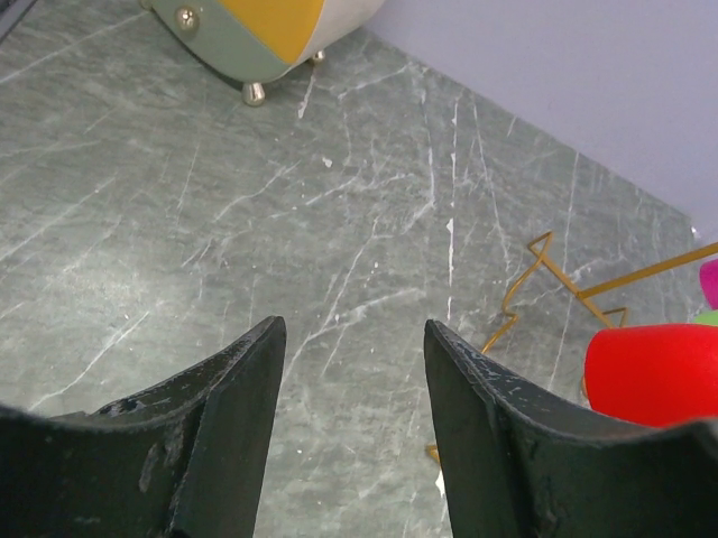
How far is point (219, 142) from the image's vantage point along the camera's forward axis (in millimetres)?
459

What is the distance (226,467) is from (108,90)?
45.5 centimetres

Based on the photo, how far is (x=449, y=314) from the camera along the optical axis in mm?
511

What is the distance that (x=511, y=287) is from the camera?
1.885 feet

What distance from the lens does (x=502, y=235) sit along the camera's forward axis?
1.993ft

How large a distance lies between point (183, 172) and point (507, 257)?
0.418 metres

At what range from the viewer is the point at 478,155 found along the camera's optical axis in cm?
65.5

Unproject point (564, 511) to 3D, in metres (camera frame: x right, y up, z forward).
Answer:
(0.026, -0.031, 0.055)

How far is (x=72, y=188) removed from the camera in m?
0.375

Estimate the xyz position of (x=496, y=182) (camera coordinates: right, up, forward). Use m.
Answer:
(0.205, 0.133, 0.650)

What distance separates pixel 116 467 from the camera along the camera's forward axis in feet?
0.173

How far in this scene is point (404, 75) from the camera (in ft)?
2.125

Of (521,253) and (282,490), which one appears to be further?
(521,253)

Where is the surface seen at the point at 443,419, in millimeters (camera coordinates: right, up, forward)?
(23, -39, 116)

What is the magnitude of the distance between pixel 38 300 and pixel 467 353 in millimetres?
349

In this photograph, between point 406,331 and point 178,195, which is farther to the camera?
point 406,331

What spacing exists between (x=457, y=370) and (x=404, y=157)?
50.7 centimetres

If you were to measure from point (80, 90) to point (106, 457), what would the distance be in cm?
47.3

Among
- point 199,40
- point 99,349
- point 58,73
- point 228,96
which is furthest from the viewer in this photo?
point 228,96

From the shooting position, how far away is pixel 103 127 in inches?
16.10

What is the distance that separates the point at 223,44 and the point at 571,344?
1.819 feet

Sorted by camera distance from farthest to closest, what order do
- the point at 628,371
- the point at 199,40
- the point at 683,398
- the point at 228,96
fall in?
the point at 228,96, the point at 199,40, the point at 628,371, the point at 683,398

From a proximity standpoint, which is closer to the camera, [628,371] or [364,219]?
[628,371]
